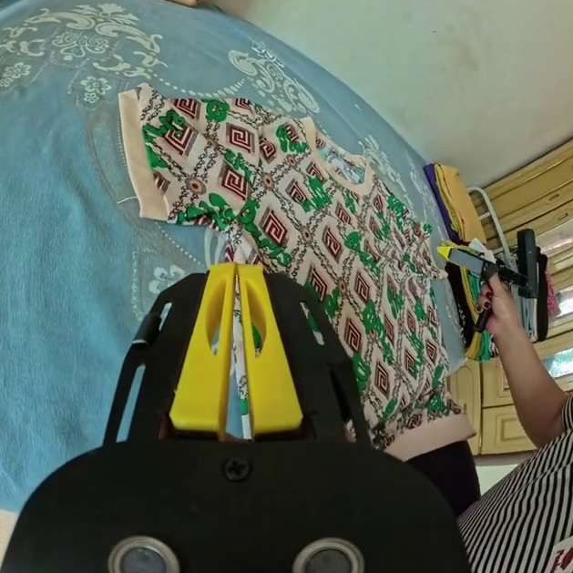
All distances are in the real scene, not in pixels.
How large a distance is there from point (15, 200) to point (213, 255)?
0.200 m

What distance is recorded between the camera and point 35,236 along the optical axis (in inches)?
5.27

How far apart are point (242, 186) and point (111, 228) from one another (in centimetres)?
17.0

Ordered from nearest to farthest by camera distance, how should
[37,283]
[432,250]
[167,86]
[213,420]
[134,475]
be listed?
1. [134,475]
2. [213,420]
3. [37,283]
4. [167,86]
5. [432,250]

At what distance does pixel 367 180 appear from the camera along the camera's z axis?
55.3 centimetres

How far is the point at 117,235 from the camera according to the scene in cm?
18.5

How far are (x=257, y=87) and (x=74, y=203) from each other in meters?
0.431

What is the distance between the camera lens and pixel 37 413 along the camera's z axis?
110 mm

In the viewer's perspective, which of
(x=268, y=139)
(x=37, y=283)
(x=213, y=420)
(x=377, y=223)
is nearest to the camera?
(x=213, y=420)

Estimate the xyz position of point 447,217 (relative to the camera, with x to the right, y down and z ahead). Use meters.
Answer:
(0.769, -0.307, 1.064)

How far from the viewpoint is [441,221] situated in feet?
3.350

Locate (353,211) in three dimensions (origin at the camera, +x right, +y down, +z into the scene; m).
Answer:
(0.131, -0.139, 0.469)

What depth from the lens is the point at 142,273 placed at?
0.195m

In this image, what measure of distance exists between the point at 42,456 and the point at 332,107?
0.860 m

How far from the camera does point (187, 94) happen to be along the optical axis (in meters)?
0.287

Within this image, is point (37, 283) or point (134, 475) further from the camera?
point (37, 283)

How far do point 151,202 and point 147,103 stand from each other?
0.134 metres

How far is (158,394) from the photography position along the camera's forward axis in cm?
6.2

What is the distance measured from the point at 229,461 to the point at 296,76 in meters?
0.769

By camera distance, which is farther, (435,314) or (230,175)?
(435,314)

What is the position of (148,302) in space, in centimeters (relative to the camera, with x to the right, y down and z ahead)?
(-11.5, 1.5, 19.3)

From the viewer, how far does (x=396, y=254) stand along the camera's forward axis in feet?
1.798

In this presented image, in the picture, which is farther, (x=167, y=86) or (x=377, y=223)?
(x=377, y=223)
